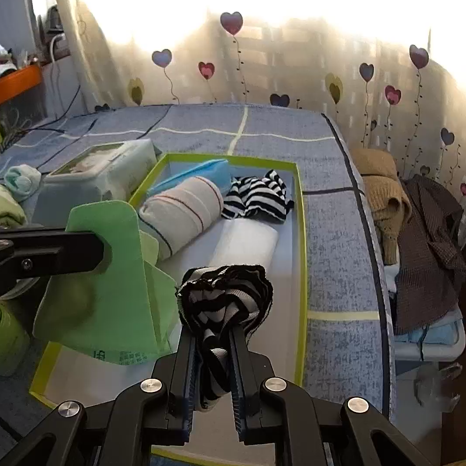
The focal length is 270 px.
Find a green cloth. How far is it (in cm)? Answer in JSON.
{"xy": [116, 312], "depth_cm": 13.7}
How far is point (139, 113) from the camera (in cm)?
51.4
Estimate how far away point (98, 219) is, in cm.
12.0
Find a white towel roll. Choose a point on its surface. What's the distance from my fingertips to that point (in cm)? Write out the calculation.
Where the fingertips would meet: pixel (210, 337), depth ≈ 12.9 cm
White towel roll: pixel (247, 241), depth ≈ 20.6 cm
Ahead = object depth - fingertip depth = 20.6 - 12.9 = 7.7 cm
Right of the fingertips ≈ 2.9 cm
Down from the fingertips ≈ -5.4 cm
Distance = sqrt(ahead^2 + right^2 + down^2) = sqrt(7.7^2 + 2.9^2 + (-5.4)^2) = 9.8 cm
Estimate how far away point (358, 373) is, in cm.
14.8
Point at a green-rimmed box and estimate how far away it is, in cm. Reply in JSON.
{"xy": [65, 375], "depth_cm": 15.7}
